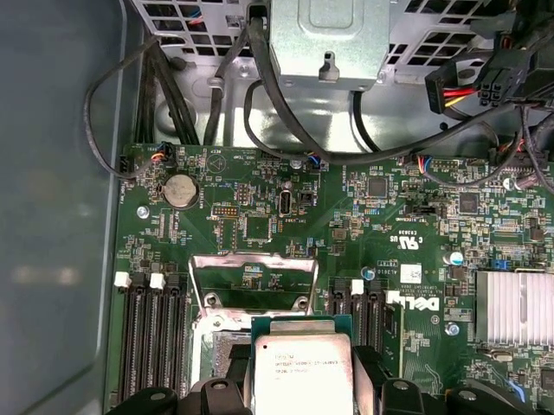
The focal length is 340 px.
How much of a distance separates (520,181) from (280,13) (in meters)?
0.180

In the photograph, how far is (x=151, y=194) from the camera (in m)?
0.215

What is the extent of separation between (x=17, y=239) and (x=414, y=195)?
0.208 m

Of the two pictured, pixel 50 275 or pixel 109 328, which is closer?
pixel 50 275

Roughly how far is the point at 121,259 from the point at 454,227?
0.685ft

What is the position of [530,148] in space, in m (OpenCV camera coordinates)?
(0.155, -0.039, 0.206)

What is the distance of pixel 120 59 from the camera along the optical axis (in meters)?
0.212

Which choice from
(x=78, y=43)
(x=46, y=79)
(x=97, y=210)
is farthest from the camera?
(x=97, y=210)

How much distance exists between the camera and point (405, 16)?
178 millimetres

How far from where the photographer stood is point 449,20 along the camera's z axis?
0.179 metres

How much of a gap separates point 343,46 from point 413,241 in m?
0.129

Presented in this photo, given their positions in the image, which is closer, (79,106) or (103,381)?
(79,106)

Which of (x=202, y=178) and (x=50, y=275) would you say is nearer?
(x=50, y=275)

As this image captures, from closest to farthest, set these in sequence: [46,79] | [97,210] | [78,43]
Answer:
[46,79], [78,43], [97,210]

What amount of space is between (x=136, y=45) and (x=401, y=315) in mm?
230

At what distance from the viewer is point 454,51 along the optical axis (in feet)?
0.684

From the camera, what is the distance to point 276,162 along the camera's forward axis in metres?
0.217

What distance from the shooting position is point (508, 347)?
208 millimetres

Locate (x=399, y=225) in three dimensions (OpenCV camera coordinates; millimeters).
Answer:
(77, 8, 214)

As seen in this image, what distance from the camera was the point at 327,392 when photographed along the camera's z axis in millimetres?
126

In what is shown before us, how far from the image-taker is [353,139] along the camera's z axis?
23.2 centimetres

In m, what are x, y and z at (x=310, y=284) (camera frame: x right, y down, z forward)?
(0.021, 0.045, 0.211)

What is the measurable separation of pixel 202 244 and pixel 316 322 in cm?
9.6
